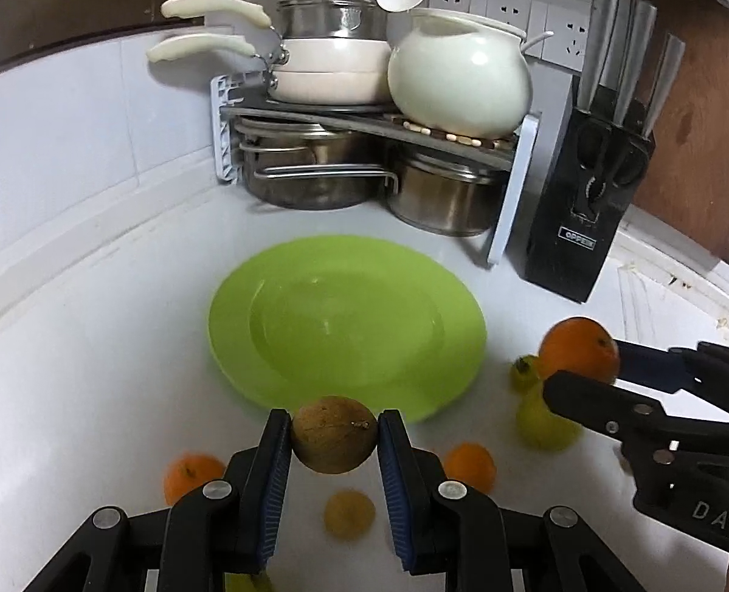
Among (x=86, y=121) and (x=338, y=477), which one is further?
(x=86, y=121)

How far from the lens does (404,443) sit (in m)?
0.096

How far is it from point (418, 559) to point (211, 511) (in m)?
0.044

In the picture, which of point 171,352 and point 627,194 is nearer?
point 171,352

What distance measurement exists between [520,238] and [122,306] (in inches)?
18.77

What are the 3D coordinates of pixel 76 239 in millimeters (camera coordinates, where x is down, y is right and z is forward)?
(-74, -329, 334)

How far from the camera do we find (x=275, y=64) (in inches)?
15.45

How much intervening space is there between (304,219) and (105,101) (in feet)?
0.957

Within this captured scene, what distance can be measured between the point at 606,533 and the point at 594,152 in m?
0.307

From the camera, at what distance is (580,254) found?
347 mm

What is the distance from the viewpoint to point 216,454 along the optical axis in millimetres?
203

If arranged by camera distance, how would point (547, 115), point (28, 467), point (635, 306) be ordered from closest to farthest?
point (28, 467) → point (635, 306) → point (547, 115)

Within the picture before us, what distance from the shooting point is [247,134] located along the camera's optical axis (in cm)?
41.1

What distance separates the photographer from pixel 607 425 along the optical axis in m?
0.109

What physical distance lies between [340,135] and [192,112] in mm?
222

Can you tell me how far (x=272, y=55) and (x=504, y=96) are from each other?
28.9cm

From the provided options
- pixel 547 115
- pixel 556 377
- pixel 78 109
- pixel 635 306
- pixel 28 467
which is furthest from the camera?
pixel 547 115

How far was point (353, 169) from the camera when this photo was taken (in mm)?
418

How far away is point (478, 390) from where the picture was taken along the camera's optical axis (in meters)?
0.265

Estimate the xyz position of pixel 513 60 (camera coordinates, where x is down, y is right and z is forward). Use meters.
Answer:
(-0.227, 0.146, 0.287)

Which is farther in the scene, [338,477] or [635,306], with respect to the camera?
[635,306]

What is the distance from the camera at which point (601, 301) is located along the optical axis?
38.2cm

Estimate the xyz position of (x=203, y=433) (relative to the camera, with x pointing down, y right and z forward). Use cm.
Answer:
(8.8, -10.3, 21.2)
